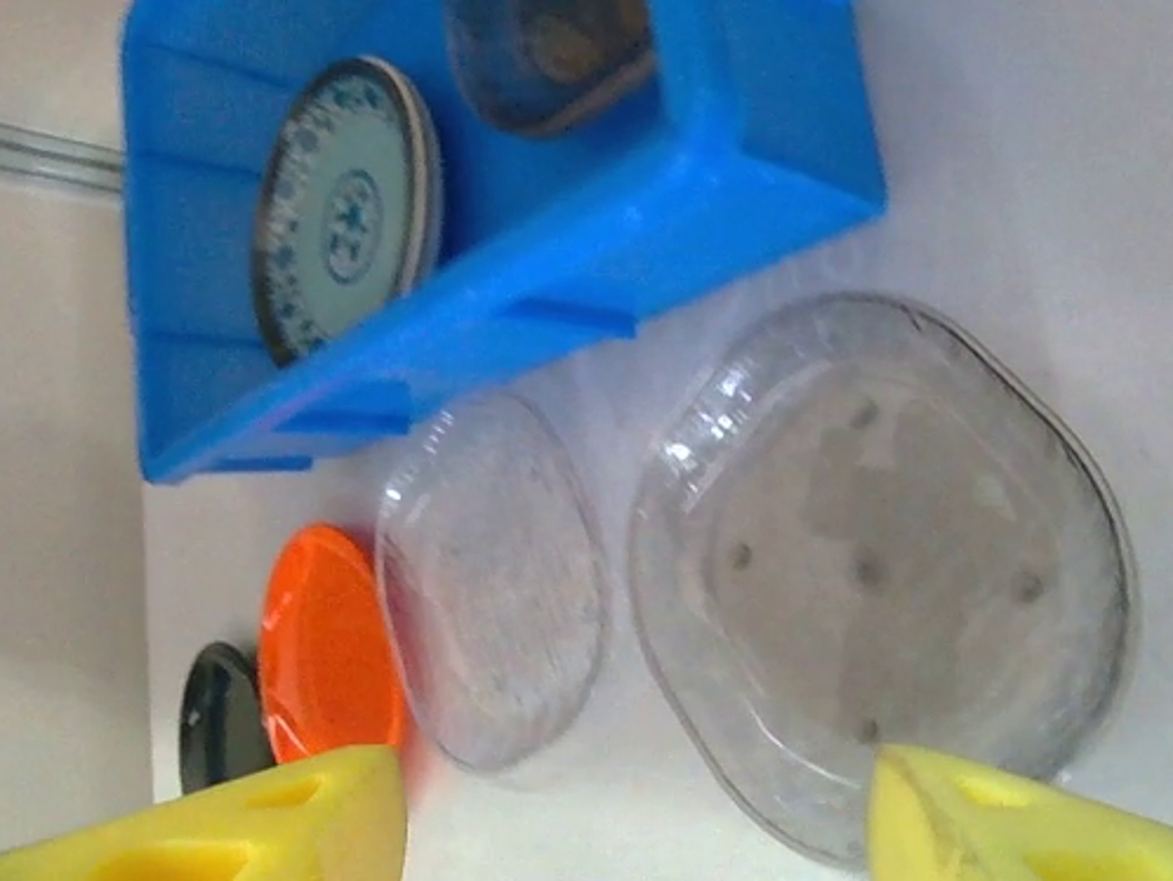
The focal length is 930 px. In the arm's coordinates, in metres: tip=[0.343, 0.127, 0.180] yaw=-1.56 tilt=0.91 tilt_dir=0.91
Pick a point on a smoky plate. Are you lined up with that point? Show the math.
Smoky plate: pixel (547, 3)
Spot straight below the gripper: (1156, 636)
Gap right in the picture ≈ -0.195 m
Gap up in the picture ≈ 0.216 m
Picture right, in the arm's axes = (cos(yaw), sin(yaw)) = (cos(-1.56), sin(-1.56)) = (0.011, -1.000)
Picture up, in the arm's axes = (-sin(yaw), cos(yaw)) = (1.000, 0.011)
Move = gap right × picture right + gap up × picture up = -0.195 × (0.011, -1.000) + 0.216 × (1.000, 0.011) = (0.214, 0.197) m
Goal = tip + move = (0.343, 0.127) + (0.214, 0.197) = (0.557, 0.324) m
Distance to move = √(0.214² + 0.197²) = 0.291 m
Lined up (within 0.02 m)? 0.291 ≥ 0.02, so no
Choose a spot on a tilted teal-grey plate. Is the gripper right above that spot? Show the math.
Tilted teal-grey plate: pixel (347, 203)
Spot straight below the gripper: (1156, 636)
Gap right in the picture ≈ -0.336 m
Gap up in the picture ≈ 0.173 m
Picture right, in the arm's axes = (cos(yaw), sin(yaw)) = (cos(-1.56), sin(-1.56)) = (0.011, -1.000)
Picture up, in the arm's axes = (-sin(yaw), cos(yaw)) = (1.000, 0.011)
Move = gap right × picture right + gap up × picture up = -0.336 × (0.011, -1.000) + 0.173 × (1.000, 0.011) = (0.169, 0.338) m
Goal = tip + move = (0.343, 0.127) + (0.169, 0.338) = (0.512, 0.465) m
Distance to move = √(0.169² + 0.338²) = 0.378 m
Lined up (within 0.02 m)? 0.378 ≥ 0.02, so no
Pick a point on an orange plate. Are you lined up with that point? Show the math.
Orange plate: pixel (335, 639)
Spot straight below the gripper: (1156, 636)
Gap right in the picture ≈ -0.385 m
Gap up in the picture ≈ -0.041 m
Picture right, in the arm's axes = (cos(yaw), sin(yaw)) = (cos(-1.56), sin(-1.56)) = (0.011, -1.000)
Picture up, in the arm's axes = (-sin(yaw), cos(yaw)) = (1.000, 0.011)
Move = gap right × picture right + gap up × picture up = -0.385 × (0.011, -1.000) + (-0.041) × (1.000, 0.011) = (-0.045, 0.385) m
Goal = tip + move = (0.343, 0.127) + (-0.045, 0.385) = (0.298, 0.512) m
Distance to move = √((-0.045)² + 0.385²) = 0.388 m
Lined up (within 0.02 m)? 0.388 ≥ 0.02, so no
